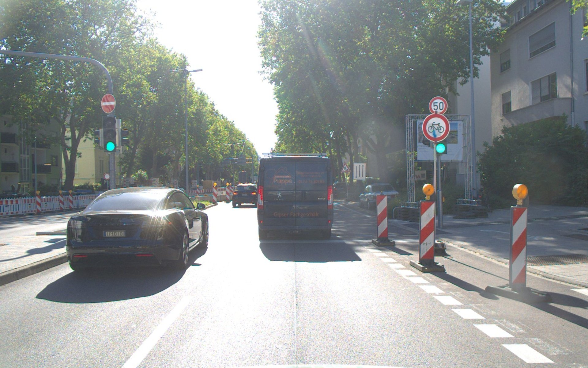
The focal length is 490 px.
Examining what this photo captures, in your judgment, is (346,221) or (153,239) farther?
(346,221)

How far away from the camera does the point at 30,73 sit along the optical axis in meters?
38.3

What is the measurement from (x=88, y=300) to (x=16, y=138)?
50972 millimetres

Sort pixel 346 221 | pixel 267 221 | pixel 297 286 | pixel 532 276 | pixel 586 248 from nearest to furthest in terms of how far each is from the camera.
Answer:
1. pixel 297 286
2. pixel 532 276
3. pixel 586 248
4. pixel 267 221
5. pixel 346 221

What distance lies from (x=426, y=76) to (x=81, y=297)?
29689 mm

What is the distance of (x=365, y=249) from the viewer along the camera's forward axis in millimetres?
11274

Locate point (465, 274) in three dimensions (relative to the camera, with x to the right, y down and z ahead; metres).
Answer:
(2.79, 1.50, 8.29)

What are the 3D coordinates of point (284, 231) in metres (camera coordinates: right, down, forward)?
(-0.40, 1.32, 13.43)

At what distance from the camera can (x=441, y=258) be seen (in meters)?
10.0

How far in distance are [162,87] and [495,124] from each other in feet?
124

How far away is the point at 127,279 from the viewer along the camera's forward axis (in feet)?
25.7

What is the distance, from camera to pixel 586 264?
29.1 feet

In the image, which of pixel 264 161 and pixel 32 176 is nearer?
pixel 264 161

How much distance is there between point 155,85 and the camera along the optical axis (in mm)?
57742

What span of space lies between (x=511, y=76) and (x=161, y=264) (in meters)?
34.4

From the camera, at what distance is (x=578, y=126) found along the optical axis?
23555 mm

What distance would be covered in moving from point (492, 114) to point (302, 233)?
103ft

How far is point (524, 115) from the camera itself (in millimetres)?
31954

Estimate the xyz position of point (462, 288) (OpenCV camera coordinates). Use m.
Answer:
(2.39, 1.48, 7.20)

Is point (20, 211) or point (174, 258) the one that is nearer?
point (174, 258)

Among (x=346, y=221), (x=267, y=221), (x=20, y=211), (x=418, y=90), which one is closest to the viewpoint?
(x=267, y=221)

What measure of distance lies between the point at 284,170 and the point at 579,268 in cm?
682

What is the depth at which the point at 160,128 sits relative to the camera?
203 feet
